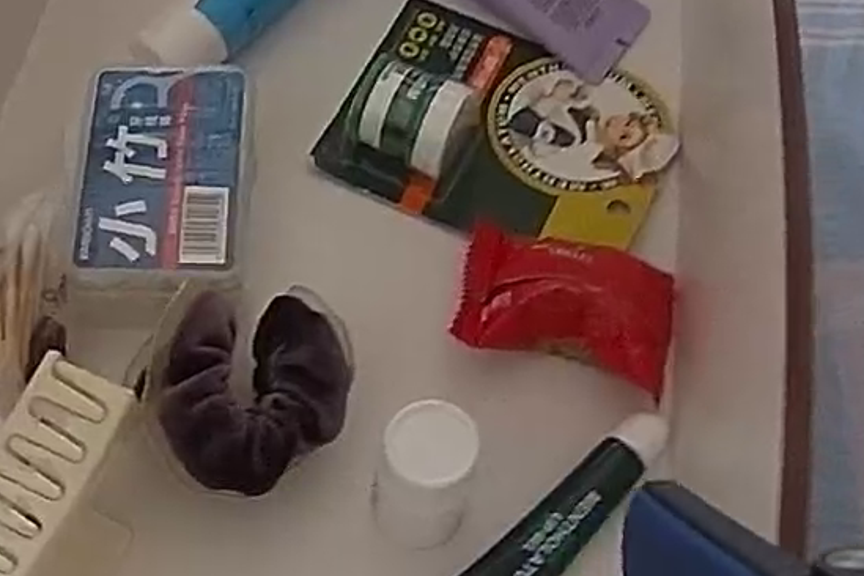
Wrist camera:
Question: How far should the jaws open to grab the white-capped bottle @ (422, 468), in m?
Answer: Around 0.025 metres across.

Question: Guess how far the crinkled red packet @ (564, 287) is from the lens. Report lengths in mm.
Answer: Roughly 333 millimetres.

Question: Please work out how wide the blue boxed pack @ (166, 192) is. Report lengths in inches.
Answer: About 2.1 inches across.

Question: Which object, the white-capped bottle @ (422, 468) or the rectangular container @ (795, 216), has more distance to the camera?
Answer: The white-capped bottle is deeper.

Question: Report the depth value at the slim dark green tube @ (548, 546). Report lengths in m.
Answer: Approximately 0.312 metres.

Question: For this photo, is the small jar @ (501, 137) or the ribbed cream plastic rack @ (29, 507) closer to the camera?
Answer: The ribbed cream plastic rack is nearer the lens.

